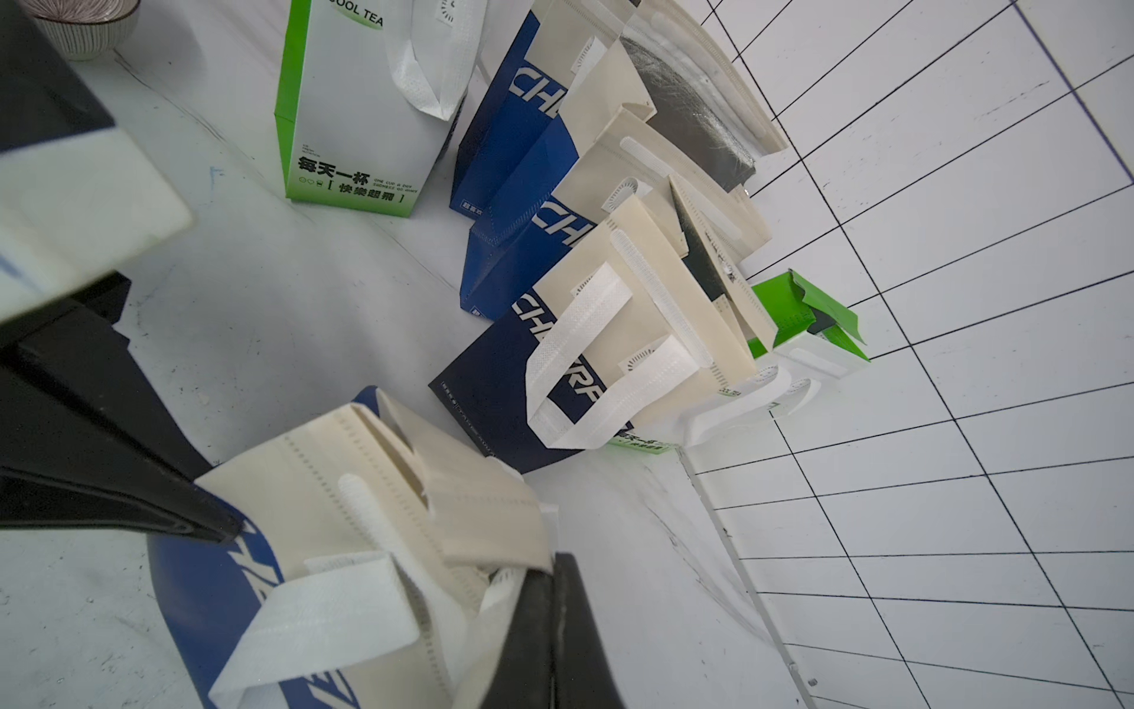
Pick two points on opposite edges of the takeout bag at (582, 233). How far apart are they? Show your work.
Real size ~ 25.1 cm
Edges: (485, 316), (681, 150)
Size in pixels = sqrt((681 - 485)**2 + (316 - 150)**2) = 257 px
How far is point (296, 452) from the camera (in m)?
0.130
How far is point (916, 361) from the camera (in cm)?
40.8
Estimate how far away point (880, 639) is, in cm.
49.7
